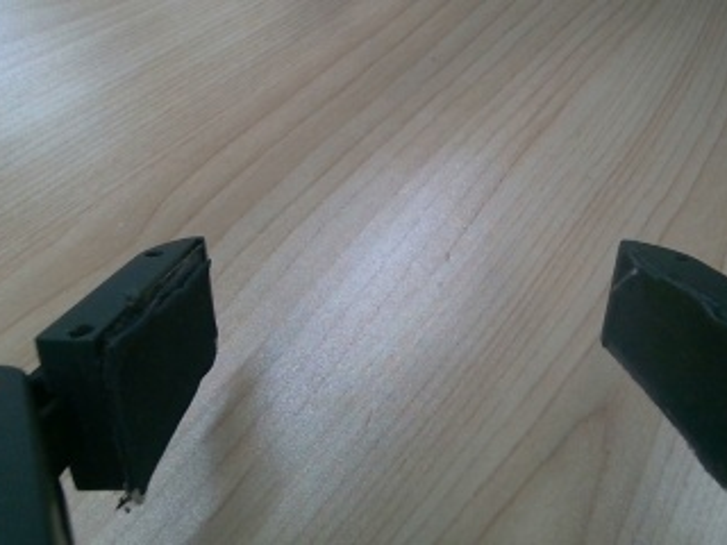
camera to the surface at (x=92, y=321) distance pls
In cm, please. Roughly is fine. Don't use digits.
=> Seven centimetres.
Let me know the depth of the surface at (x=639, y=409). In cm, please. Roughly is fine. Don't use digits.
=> Twelve centimetres.
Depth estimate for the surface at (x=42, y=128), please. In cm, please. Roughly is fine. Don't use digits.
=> Sixteen centimetres.
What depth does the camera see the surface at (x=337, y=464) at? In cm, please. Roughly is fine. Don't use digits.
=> Eleven centimetres.
